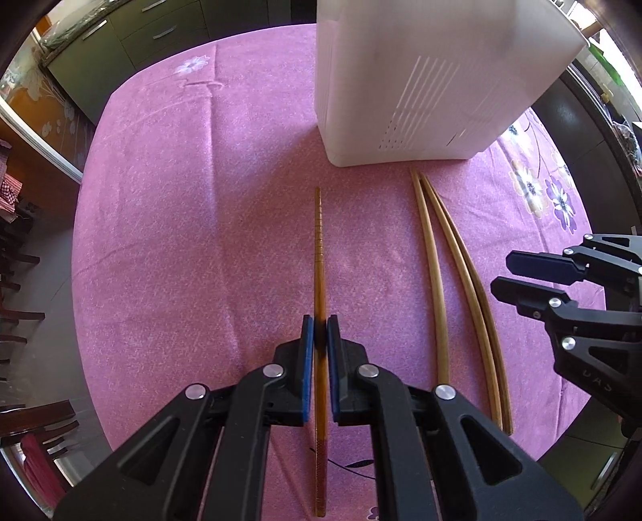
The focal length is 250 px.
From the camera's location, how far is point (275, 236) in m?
0.150

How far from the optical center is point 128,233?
0.145 metres

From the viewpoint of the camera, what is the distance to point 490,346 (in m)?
0.137

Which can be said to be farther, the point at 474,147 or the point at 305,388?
the point at 474,147

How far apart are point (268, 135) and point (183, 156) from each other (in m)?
0.070

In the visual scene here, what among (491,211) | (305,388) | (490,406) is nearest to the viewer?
(305,388)

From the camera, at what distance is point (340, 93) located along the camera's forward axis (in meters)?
0.095

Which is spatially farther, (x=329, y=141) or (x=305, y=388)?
(x=329, y=141)

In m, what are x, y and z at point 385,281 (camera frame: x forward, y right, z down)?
(0.148, 0.041, 0.012)

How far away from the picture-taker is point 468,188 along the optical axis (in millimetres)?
166

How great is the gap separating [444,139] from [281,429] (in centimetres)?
21.6

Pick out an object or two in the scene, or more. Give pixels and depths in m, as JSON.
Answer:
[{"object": "dark brown chopstick", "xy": [318, 241], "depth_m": 0.145}]

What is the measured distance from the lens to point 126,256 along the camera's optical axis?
142mm

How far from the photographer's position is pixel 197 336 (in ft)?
0.442

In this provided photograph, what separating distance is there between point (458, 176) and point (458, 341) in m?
0.127

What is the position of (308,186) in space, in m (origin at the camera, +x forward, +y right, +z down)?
(0.158, -0.007, -0.051)

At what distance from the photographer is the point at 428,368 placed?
0.137 metres

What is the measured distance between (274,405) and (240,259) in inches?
3.88
